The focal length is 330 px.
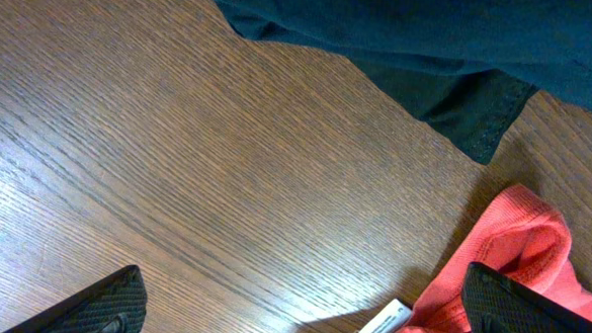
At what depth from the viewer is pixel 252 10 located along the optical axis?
112 mm

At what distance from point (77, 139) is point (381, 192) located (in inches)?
6.25

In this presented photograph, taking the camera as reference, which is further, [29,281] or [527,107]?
[29,281]

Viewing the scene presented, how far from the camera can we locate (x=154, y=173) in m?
0.173

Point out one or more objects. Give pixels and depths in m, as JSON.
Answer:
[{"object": "dark garment", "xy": [437, 44], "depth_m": 0.102}, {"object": "small white label", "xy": [392, 320], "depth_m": 0.205}]

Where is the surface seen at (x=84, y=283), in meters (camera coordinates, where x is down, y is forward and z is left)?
(0.067, 0.191, 0.121)

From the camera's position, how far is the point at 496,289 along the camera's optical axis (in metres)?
0.078

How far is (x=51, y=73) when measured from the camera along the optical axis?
0.157 m

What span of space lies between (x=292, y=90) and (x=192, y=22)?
0.181 ft

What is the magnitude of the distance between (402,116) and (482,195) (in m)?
0.068

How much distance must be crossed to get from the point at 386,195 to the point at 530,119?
0.285ft

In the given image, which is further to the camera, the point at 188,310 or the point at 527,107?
the point at 188,310

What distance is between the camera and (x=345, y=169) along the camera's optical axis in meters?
0.175

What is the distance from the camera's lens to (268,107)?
0.539 feet

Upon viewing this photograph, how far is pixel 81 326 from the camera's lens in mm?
71

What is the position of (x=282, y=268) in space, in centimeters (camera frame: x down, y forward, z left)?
(5.9, 19.1, 0.8)

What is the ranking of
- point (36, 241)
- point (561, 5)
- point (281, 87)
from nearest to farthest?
point (561, 5) < point (281, 87) < point (36, 241)

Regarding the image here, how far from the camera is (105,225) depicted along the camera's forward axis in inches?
7.10
